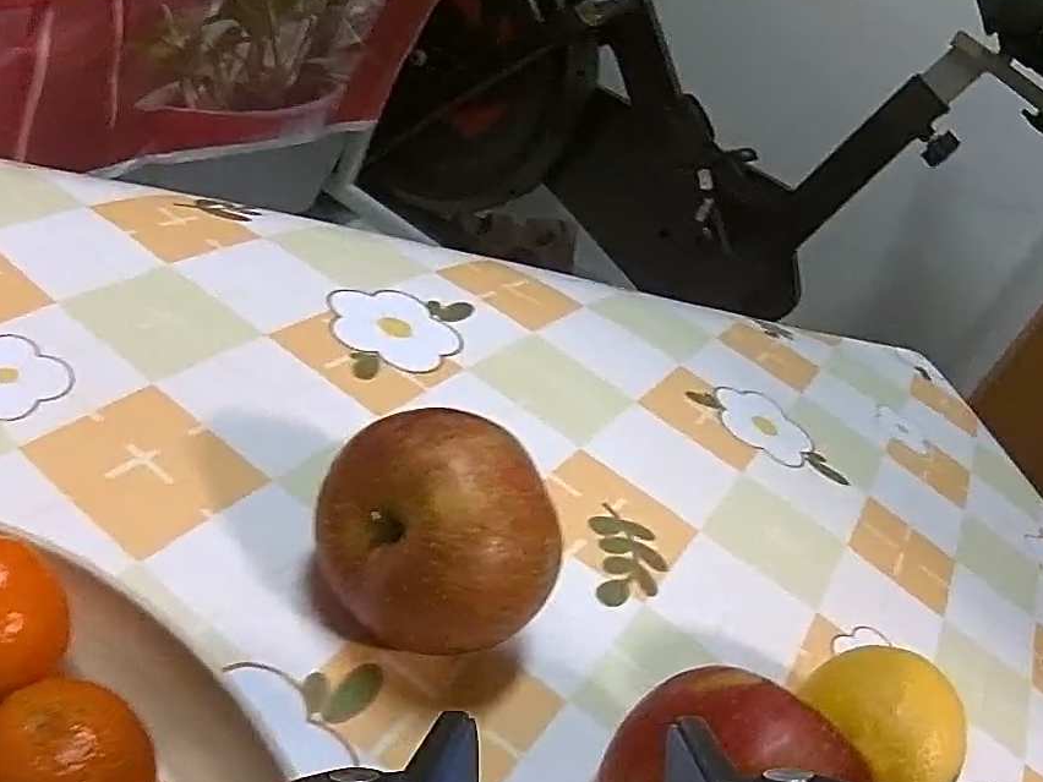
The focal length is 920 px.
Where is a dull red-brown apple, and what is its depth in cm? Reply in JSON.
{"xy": [438, 540], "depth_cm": 21.2}
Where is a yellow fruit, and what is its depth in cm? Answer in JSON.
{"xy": [894, 706], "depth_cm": 23.5}
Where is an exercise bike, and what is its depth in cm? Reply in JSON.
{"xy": [500, 104], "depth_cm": 122.1}
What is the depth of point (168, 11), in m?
0.762
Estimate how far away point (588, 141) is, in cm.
122.9
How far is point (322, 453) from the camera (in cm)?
28.3
